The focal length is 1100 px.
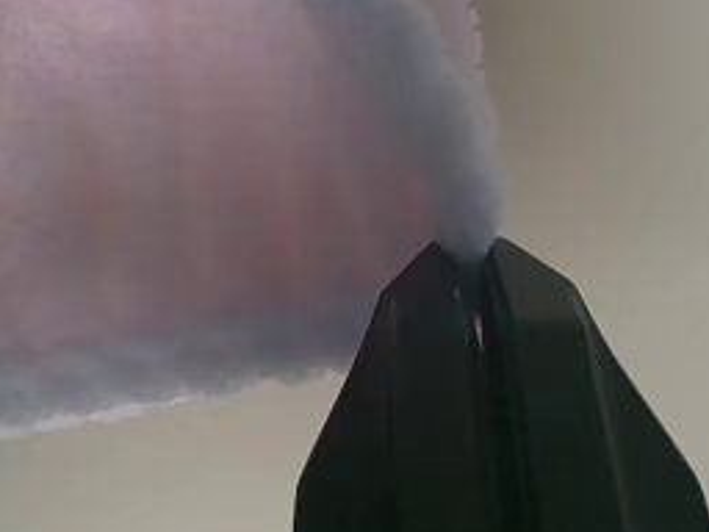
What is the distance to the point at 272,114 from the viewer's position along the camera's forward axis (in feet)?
0.475

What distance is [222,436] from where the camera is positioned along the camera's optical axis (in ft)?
0.627

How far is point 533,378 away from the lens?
9.6cm

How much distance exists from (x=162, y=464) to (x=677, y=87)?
114mm

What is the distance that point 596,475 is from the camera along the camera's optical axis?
8.7cm

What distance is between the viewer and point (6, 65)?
145 mm

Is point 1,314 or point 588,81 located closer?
point 1,314

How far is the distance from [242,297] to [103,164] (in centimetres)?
2.6

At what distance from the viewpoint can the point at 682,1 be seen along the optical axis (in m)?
0.194

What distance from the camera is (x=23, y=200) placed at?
147 millimetres

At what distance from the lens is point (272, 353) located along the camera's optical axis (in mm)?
147

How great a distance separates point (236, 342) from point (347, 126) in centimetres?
3.2

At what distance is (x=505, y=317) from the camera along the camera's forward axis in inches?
4.08

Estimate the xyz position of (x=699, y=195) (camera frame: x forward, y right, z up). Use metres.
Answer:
(0.202, 0.064, 0.013)

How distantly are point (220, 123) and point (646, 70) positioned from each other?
0.088m

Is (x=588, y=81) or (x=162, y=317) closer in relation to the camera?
(x=162, y=317)

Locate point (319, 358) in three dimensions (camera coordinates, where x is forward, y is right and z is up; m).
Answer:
(0.146, -0.005, -0.012)

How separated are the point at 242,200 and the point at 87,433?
6.3 centimetres

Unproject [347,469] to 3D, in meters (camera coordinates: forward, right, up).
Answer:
(0.092, -0.001, -0.017)
